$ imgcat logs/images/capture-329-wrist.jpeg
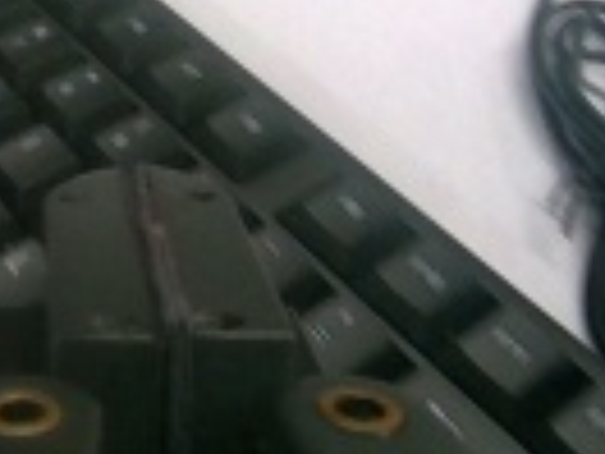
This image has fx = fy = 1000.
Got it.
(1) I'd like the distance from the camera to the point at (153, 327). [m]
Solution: ~0.079 m
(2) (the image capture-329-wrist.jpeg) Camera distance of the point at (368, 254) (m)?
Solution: ~0.192 m
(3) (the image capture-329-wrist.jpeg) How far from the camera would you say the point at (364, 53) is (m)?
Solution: ~0.264 m
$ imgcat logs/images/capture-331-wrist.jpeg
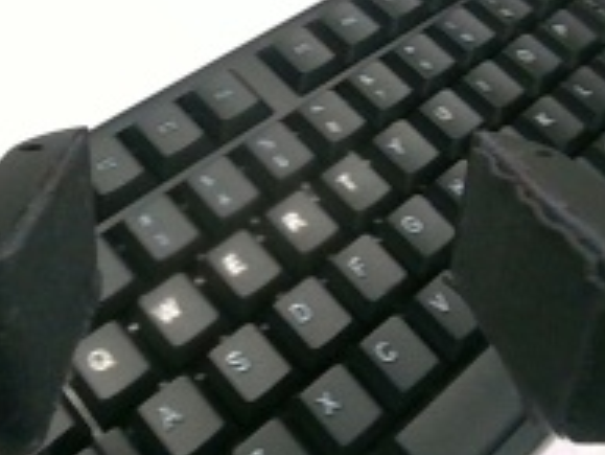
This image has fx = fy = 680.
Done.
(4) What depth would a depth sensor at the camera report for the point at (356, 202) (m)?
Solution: ~0.171 m
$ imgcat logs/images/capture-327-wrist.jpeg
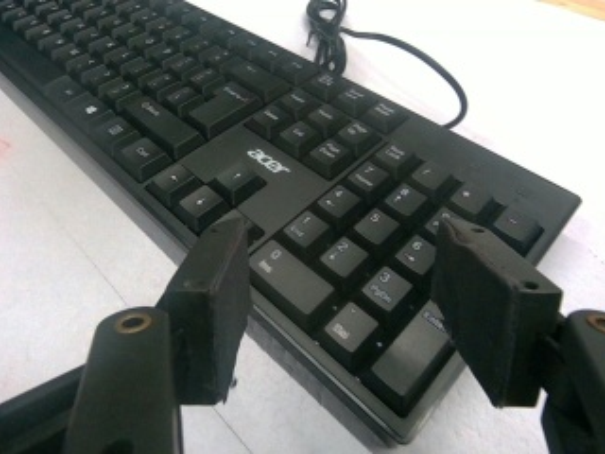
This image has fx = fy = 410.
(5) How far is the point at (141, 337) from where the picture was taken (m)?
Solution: ~0.063 m
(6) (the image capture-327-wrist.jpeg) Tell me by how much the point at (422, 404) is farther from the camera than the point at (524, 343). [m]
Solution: ~0.049 m
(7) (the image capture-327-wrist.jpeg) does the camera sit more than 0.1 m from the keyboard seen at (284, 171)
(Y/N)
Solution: Y
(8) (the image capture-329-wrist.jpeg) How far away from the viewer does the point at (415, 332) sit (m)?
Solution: ~0.185 m
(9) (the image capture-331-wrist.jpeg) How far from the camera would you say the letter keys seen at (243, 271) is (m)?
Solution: ~0.156 m
